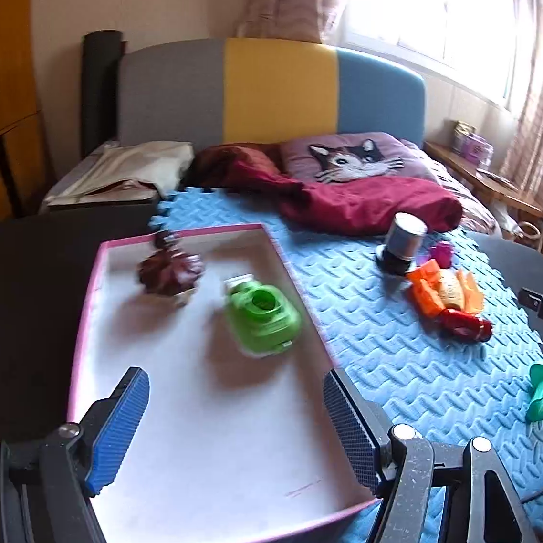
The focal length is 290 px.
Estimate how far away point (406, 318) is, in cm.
27.4
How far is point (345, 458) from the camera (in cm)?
17.3
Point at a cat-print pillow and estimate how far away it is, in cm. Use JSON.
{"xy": [339, 158], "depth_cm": 71.7}
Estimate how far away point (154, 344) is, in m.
0.243
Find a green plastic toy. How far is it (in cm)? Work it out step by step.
Position in the image: (265, 321)
Opposite edges: (230, 324), (291, 304)
Apparent span = √((291 − 230)² + (324 − 304)²) = 64 px
Physical span ≈ 5.2 cm
Depth = focal length × physical span / apparent span = 290 × 5.2 / 64 = 23.6 cm
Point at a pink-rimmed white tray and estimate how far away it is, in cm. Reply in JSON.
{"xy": [236, 457], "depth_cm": 17.7}
